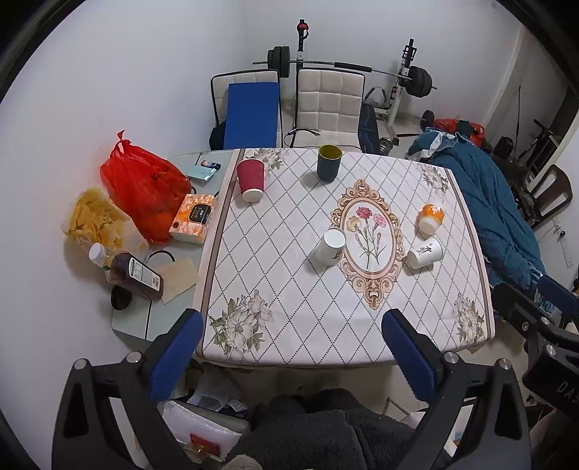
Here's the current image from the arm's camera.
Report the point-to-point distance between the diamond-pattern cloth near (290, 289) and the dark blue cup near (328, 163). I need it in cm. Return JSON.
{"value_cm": 37.5}
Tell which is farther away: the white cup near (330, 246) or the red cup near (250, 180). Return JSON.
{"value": "red cup"}
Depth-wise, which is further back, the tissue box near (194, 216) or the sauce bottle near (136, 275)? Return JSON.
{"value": "tissue box"}
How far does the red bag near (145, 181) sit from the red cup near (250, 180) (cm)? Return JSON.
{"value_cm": 30.4}
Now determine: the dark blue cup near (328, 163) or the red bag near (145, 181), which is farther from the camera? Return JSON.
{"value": "dark blue cup"}
